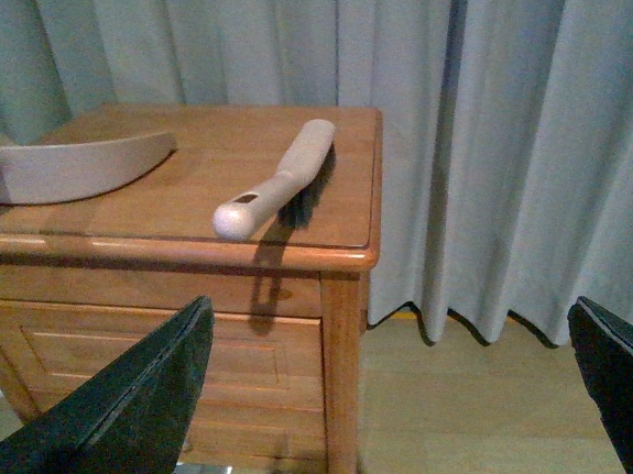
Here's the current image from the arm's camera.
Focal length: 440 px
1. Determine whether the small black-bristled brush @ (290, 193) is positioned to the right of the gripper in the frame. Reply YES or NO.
NO
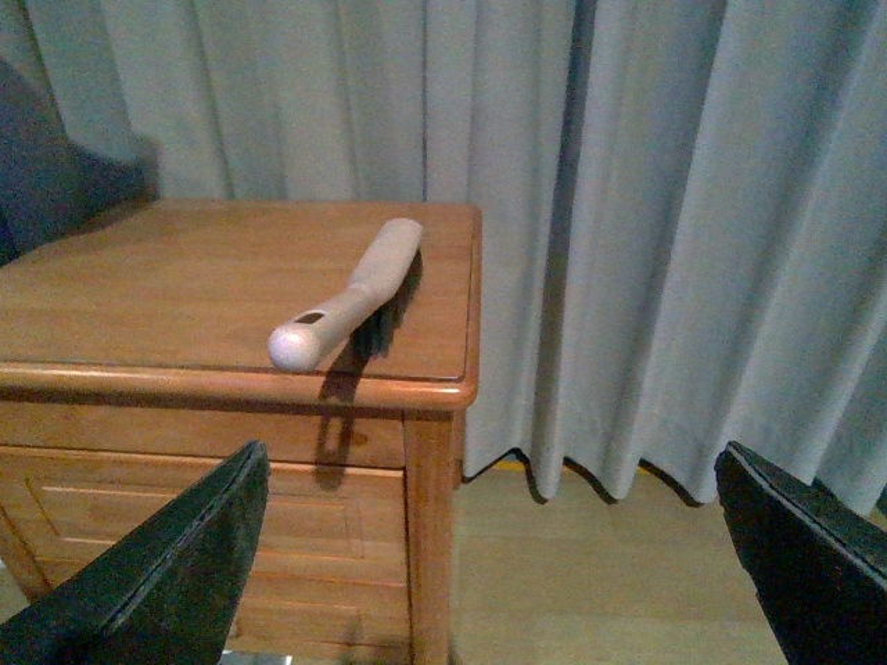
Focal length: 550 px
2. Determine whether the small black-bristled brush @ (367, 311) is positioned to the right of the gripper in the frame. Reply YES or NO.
NO
